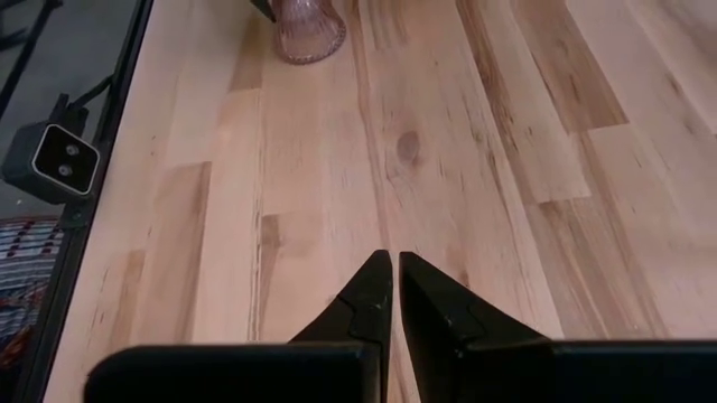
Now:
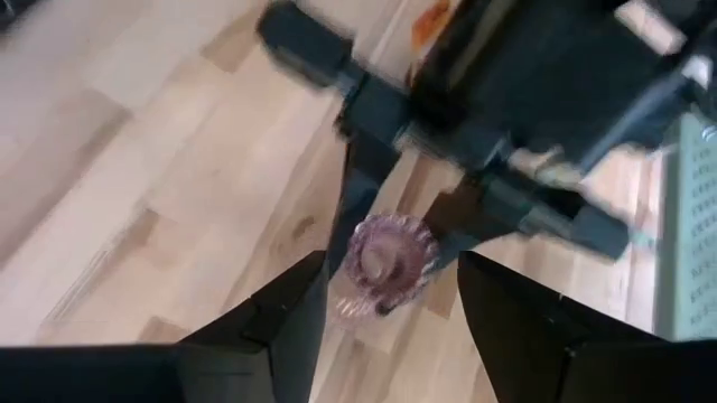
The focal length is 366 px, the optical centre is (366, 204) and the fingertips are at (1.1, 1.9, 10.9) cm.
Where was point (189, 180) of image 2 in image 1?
[282, 176]
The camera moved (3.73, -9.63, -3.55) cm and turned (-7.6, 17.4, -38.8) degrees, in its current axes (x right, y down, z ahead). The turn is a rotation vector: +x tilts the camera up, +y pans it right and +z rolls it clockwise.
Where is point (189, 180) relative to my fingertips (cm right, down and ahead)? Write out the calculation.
Same point in image 1: (282, 176)
Lens distortion: small
With the camera's turn undone = (282, 176) rotated by (7.6, -17.4, 38.8) degrees = (218, 30)
Disparity in y = 30 − 180 = -150 px
Pixels from centre = 30 − 204 = -174 px
Depth = (focal length × move down − pixels from centre × move ahead) / disparity = (366 × (-9.63) − (-174) × (-3.55)) / (-150) = (-3524.58 − 617.7) / (-150) = -4142.28 / (-150) = 27.6 cm
Right of the camera ≈ -13.5 cm
Down from the camera ≈ -1.8 cm
Offset = (right, down, depth) − fingertips = (-13.5, -1.8, 27.6) − (1.1, 1.9, 10.9) = (-14.6, -3.7, 16.7) cm
Between the fingers? no
